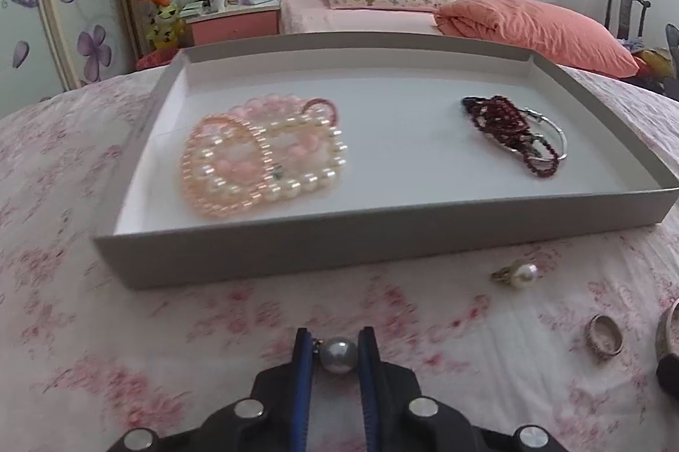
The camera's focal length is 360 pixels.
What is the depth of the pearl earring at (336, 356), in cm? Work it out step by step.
Real size ≈ 1.3 cm
Opposite edges: (336, 337), (336, 374)
Size in pixels = 374 - 337 = 37 px
Depth = focal length × real size / size in pixels = 360 × 1.3 / 37 = 12.6 cm
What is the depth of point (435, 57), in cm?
28.1
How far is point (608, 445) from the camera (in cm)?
10.0
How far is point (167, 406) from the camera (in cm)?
11.4
